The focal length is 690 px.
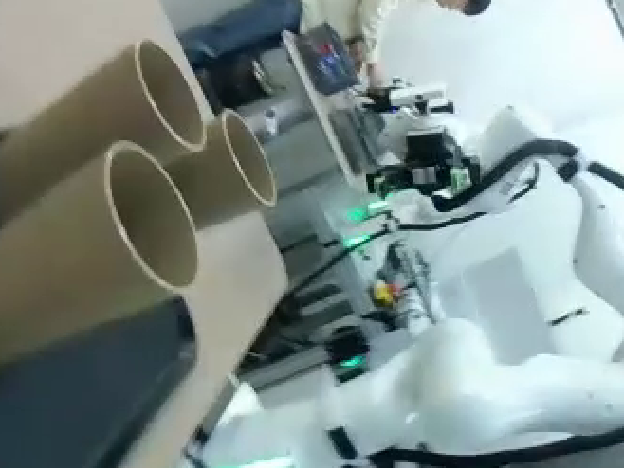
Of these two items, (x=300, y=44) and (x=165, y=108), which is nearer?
(x=165, y=108)

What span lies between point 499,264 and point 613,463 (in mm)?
2079

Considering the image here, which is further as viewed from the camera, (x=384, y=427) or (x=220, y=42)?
(x=220, y=42)

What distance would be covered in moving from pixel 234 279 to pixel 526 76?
263.9 cm

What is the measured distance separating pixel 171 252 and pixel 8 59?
0.312 metres

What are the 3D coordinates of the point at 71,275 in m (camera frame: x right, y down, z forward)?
(-0.120, 0.019, 0.327)

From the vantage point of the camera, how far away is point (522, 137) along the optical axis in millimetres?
954

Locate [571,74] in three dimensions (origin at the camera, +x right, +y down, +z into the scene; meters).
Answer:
(1.237, -0.797, 3.122)

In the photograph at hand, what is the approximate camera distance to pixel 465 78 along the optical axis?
10.282 feet

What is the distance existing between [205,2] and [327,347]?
164.5 centimetres

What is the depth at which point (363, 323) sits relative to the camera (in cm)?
253.7

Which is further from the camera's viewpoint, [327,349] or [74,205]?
[327,349]

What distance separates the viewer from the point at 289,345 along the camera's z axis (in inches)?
102.22

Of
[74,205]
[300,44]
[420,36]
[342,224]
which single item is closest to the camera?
[74,205]

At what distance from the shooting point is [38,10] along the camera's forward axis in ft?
2.139

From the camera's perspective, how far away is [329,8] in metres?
2.830

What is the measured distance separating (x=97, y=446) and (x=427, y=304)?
242.5cm

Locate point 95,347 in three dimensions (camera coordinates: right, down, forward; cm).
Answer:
(-17.3, 8.7, 52.5)

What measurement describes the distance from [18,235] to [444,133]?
0.679 m

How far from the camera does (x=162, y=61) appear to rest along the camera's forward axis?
18.86 inches

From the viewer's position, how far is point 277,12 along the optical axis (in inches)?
107.95

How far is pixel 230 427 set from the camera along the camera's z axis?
962mm

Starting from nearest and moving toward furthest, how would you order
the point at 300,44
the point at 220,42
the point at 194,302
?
1. the point at 194,302
2. the point at 300,44
3. the point at 220,42
